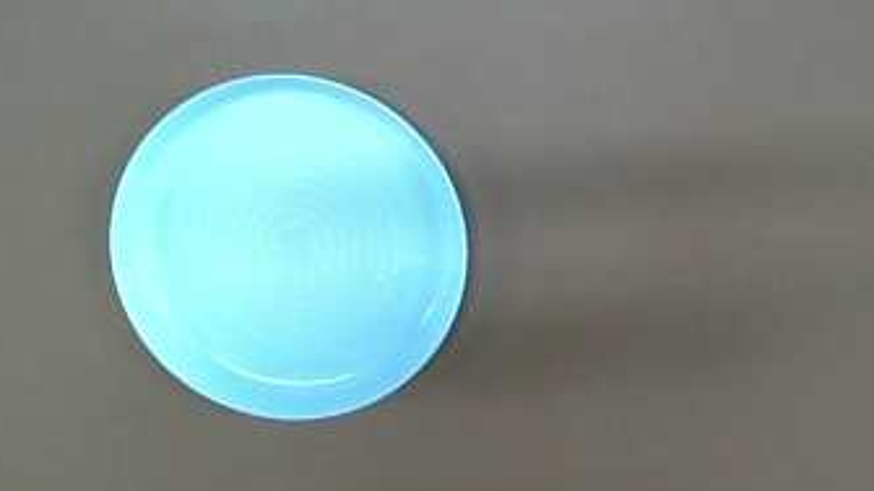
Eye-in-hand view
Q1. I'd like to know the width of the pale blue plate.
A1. approximately 19 cm

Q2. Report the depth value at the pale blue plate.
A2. approximately 53 cm

